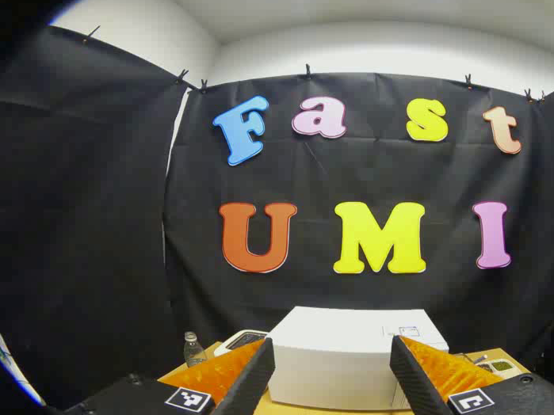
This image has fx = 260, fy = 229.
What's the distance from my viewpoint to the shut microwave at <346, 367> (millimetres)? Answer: 385
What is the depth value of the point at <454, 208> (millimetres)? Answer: 761
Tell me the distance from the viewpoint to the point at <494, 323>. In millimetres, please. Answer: 591
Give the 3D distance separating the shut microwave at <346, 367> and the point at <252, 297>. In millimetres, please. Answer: 548
